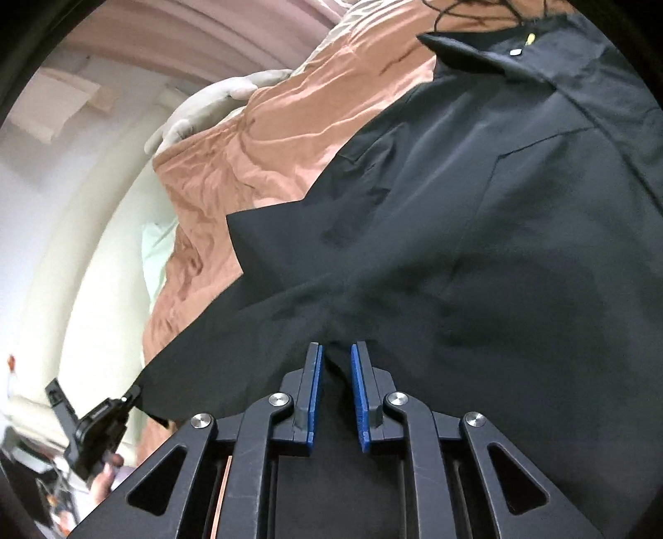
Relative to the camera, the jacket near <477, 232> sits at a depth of 4.2 inches.
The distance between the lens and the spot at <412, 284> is 4.5 inches.
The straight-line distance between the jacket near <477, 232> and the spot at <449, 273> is 1.0 inches.
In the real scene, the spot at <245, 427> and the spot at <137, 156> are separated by 53.4 inches, point to point.
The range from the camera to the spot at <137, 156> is 32.3 inches.
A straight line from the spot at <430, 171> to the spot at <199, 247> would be 24.5 inches long.
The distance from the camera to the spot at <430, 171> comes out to 5.9 inches.
